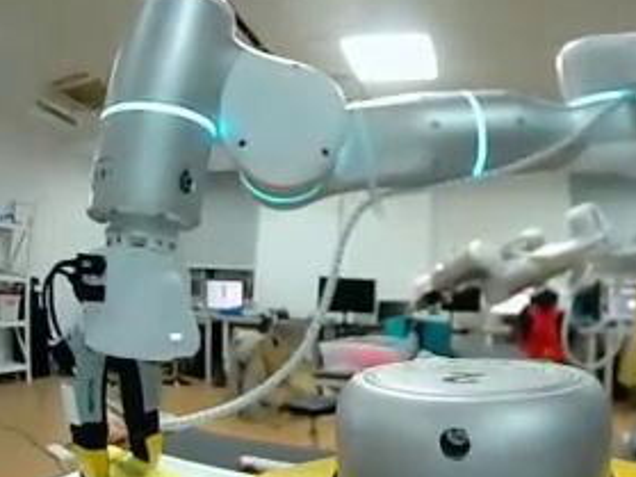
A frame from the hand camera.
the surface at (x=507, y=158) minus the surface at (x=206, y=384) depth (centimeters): -424
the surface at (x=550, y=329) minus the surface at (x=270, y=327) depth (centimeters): -63
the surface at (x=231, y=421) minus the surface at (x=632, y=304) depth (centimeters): -70
